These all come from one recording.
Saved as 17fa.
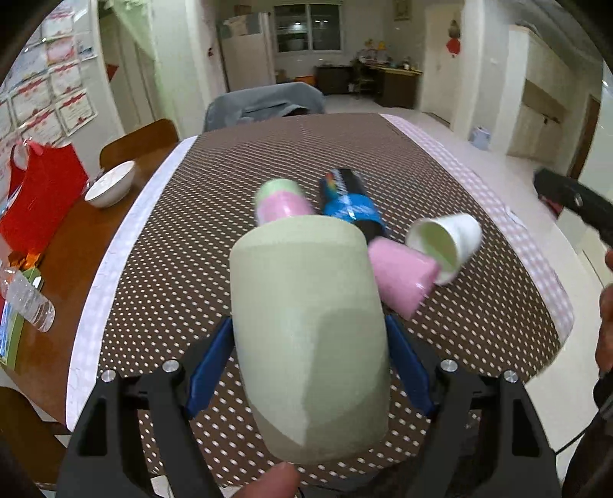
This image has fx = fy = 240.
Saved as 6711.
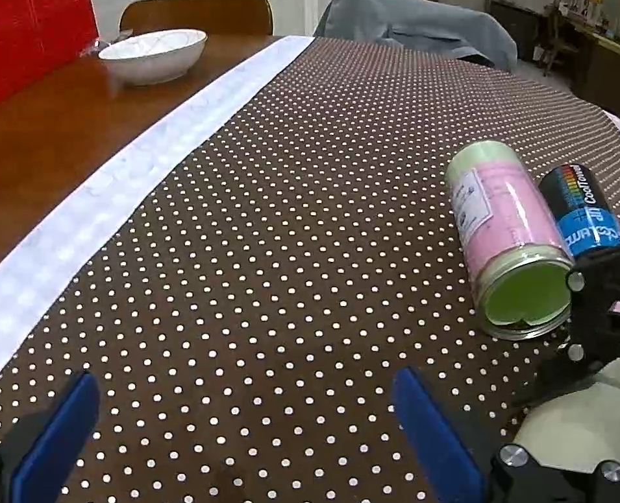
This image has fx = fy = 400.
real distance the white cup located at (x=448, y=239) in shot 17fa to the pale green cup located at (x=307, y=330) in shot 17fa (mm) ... 186
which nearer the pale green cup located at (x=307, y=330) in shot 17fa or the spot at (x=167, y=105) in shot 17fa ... pale green cup located at (x=307, y=330) in shot 17fa
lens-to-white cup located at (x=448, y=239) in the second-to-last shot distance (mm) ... 203
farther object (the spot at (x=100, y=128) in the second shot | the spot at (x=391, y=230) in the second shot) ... spot at (x=100, y=128) in the second shot
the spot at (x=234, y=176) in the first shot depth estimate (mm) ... 411
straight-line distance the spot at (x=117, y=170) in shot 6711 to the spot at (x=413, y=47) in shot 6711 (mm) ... 766
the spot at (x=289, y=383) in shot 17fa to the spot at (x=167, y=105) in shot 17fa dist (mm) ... 2478
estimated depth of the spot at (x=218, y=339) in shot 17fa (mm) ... 92
